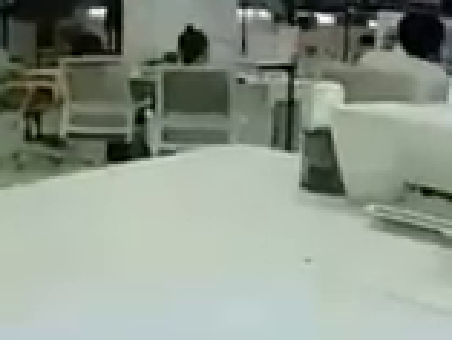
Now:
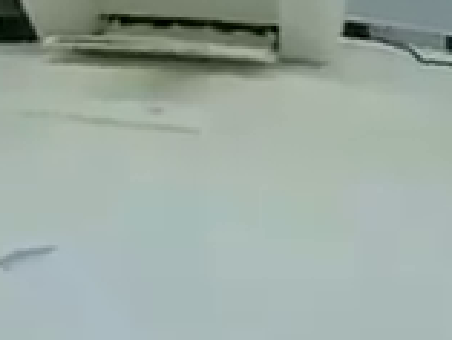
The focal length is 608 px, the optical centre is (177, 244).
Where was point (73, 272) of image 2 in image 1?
out of view
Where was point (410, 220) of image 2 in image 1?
out of view
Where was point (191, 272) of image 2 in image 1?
out of view
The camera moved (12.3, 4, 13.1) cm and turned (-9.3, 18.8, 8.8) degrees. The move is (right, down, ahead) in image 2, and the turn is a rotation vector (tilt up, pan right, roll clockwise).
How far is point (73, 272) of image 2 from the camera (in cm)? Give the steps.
Same point in image 1: out of view, so can't triangulate
Depth by eye ≈ 24.7 cm
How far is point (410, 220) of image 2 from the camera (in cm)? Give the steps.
Same point in image 1: out of view, so can't triangulate
Depth by eye ≈ 29.6 cm
